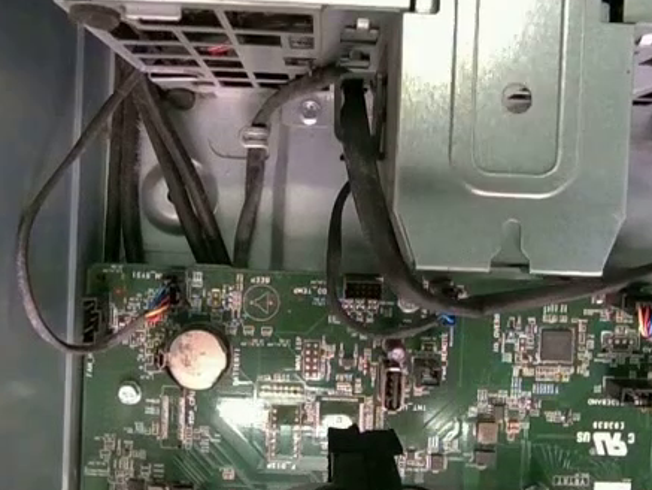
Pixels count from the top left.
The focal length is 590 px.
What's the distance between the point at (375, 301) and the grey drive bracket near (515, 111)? 0.097 m
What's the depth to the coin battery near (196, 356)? 0.197 m
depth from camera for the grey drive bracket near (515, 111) 0.119 m
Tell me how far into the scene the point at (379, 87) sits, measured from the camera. 0.137 m
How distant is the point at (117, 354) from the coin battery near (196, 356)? 0.030 m
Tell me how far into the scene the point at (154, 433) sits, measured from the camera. 0.205 m
